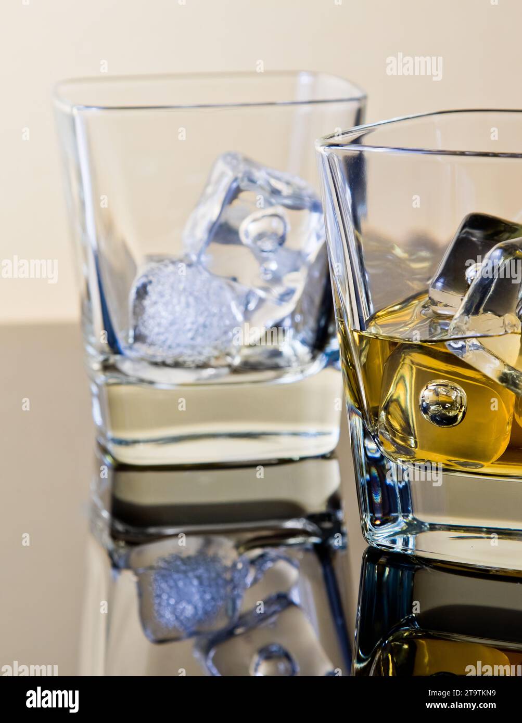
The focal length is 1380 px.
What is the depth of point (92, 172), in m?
0.344
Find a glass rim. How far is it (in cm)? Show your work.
Position in the image: (202, 77)
Edge pixels: (52, 94), (362, 90)
Apparent size = √((362 - 52)² + (94 - 90)²) = 310 px
Physical size ≈ 8.5 cm
Distance = focal length · physical size / apparent size = 1380 · 8.5 / 310 = 37.8 cm
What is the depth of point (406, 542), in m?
0.306
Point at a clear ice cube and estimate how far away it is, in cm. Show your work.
Position in the image: (256, 234)
Edge pixels: (230, 152), (284, 318)
Apparent size = √((284 - 230)² + (318 - 152)²) = 175 px
Physical size ≈ 4.5 cm
Distance = focal length · physical size / apparent size = 1380 · 4.5 / 175 = 35.5 cm
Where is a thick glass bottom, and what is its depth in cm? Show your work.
Position in the image: (218, 419)
Edge pixels: (97, 422), (340, 415)
Apparent size = √((340 - 97)² + (422 - 415)²) = 243 px
Physical size ≈ 6.2 cm
Distance = focal length · physical size / apparent size = 1380 · 6.2 / 243 = 35.2 cm
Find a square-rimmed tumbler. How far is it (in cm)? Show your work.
Position in the image: (206, 263)
Edge pixels: (191, 78), (220, 460)
Apparent size = √((220 - 191)² + (460 - 78)²) = 383 px
Physical size ≈ 9.8 cm
Distance = focal length · physical size / apparent size = 1380 · 9.8 / 383 = 35.3 cm
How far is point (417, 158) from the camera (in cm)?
29.3
